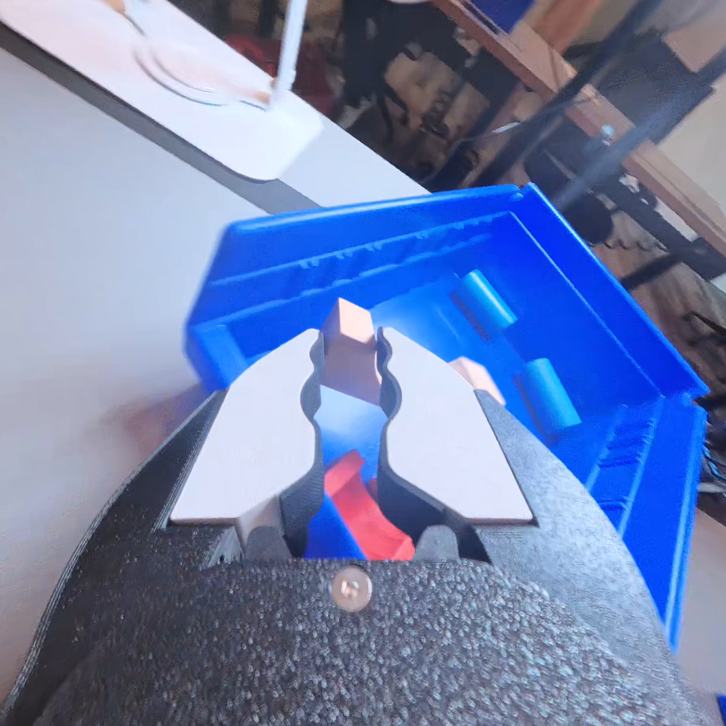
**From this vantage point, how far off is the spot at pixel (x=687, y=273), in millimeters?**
Somewhere near 4148 millimeters.

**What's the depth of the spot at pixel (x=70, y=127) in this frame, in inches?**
About 8.5 inches from the camera.

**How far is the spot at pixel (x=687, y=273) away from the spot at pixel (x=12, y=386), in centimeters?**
I'd say 580.7 centimeters.

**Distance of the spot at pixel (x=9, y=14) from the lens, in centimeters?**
Somewhere near 22.5 centimeters.

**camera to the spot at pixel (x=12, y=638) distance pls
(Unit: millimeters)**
Maybe 119 millimeters.

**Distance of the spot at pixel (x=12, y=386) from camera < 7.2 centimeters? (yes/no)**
no

